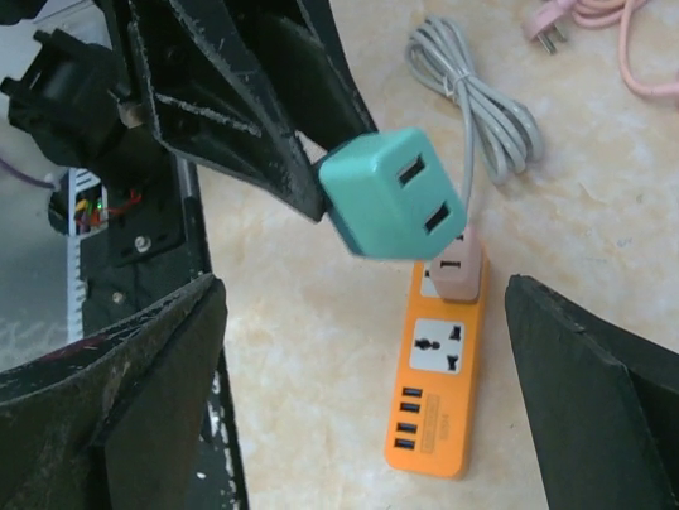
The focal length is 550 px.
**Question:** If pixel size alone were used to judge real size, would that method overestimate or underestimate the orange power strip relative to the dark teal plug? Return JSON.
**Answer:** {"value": "underestimate"}

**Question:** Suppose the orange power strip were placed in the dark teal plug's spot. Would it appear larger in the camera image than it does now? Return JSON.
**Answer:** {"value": "yes"}

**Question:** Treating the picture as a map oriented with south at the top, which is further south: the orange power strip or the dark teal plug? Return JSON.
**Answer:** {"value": "the dark teal plug"}

